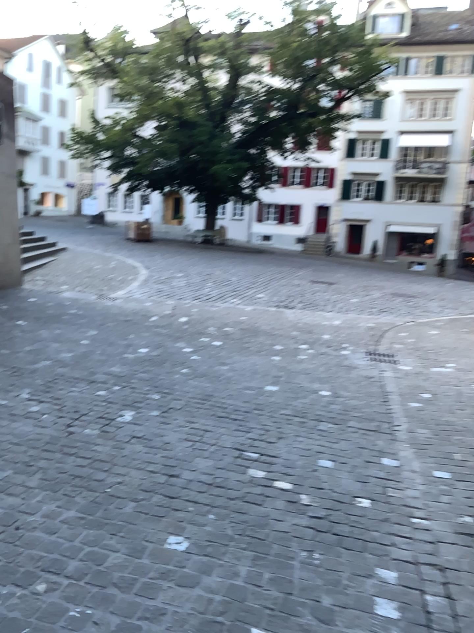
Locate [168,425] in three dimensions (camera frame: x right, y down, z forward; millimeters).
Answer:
(-462, 783, 3598)

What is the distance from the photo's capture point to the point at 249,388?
4.51 m

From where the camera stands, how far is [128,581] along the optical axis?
79.5 inches

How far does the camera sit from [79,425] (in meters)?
3.45

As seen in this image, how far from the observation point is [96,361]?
485 centimetres

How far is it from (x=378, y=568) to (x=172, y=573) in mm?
874

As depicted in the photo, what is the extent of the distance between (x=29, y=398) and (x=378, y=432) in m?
2.55

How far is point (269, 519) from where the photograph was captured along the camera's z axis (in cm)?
256

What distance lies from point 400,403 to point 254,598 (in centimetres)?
293

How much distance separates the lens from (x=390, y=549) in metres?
2.42

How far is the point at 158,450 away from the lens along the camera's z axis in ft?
10.5

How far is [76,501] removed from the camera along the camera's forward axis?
2535mm

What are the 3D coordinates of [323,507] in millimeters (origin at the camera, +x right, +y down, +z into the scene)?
(449, 1013, 2729)

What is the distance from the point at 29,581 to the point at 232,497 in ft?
3.48

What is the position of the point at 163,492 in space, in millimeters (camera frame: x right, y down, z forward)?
(-372, 926, 2699)

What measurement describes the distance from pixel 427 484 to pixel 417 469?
0.63ft

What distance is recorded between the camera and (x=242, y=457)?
3.21 metres
